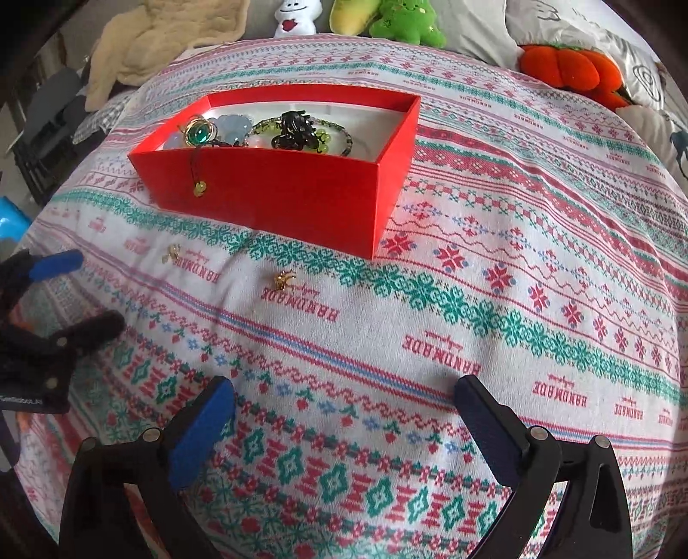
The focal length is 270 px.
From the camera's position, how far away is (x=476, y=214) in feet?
0.465

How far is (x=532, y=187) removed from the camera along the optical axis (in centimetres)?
14.8

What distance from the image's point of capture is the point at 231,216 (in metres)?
0.143

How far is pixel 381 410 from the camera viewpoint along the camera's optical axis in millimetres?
98

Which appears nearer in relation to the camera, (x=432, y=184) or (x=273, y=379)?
(x=273, y=379)

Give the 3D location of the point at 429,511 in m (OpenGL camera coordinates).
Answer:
(0.034, -0.083, -0.077)

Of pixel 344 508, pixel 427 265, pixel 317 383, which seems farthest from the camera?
pixel 427 265

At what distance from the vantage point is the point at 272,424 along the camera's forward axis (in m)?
0.094

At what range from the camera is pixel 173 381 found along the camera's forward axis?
105 mm

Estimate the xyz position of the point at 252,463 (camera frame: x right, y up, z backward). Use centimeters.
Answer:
(-3.6, -6.3, -8.6)

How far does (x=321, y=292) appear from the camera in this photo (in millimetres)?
123

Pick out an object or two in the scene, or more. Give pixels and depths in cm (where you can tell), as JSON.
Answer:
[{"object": "orange pumpkin cushion", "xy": [567, 68]}, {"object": "green stone", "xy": [196, 131], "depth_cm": 12.8}, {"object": "black ornament", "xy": [296, 129], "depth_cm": 11.4}, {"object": "red box", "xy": [280, 198], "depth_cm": 11.5}]

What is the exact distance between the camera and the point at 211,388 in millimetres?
88

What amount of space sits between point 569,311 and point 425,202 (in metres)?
0.111

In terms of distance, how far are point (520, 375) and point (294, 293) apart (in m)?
0.115

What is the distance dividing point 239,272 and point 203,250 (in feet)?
0.111

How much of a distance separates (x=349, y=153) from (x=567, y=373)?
16.4cm

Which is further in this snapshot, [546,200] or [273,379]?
[546,200]
